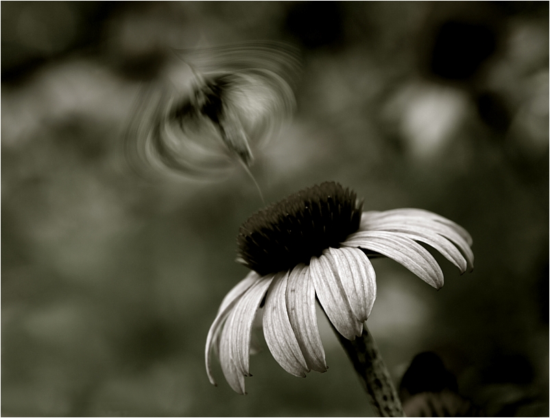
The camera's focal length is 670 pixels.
| the dark cone center at <298, 228> size along longest axis | 34 mm. |
| the flower stalk at <372, 373> span across | 7 mm. |
| the dark cone center at <298, 228> distance to camera | 169 mm. |
| the drooping petal at <240, 335> distance from viewpoint | 157 mm. |
| viewer distance to the flower stalk at <372, 373> | 161 mm. |
